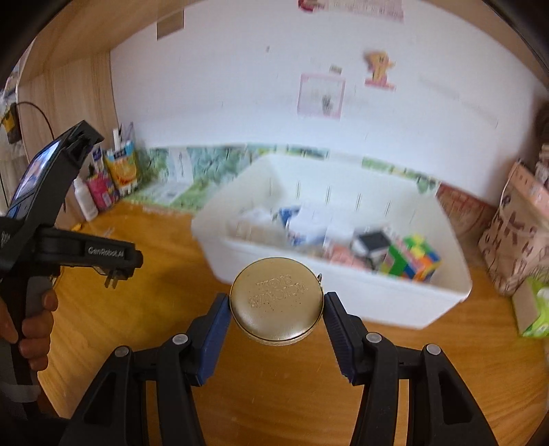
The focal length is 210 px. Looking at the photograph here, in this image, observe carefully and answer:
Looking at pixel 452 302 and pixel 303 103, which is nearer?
pixel 452 302

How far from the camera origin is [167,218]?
0.376 meters

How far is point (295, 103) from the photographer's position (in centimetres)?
29.6

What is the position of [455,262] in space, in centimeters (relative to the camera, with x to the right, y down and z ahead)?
(20.8, 2.3, 18.3)

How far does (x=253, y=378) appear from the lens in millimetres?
181

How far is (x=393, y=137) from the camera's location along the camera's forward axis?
0.918 ft

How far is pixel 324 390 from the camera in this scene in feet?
0.556

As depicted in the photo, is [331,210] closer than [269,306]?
No

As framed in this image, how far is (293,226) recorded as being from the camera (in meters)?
0.271

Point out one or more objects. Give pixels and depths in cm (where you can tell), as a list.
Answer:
- round gold metal tin (276,300): 10.9 cm
- multicoloured puzzle cube (412,262): 21.5 cm
- white plastic bin (343,292)

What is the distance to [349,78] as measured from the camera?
24.0 centimetres

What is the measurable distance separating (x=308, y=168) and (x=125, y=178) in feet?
1.477

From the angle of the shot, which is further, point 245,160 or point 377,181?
point 245,160

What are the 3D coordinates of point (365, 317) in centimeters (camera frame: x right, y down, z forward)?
(10.0, 8.6, 21.8)

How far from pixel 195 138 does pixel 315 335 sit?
42.8cm

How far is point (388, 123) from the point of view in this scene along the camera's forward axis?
0.268m

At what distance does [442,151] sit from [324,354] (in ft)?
1.199

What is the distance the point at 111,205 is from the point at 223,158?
0.332 metres
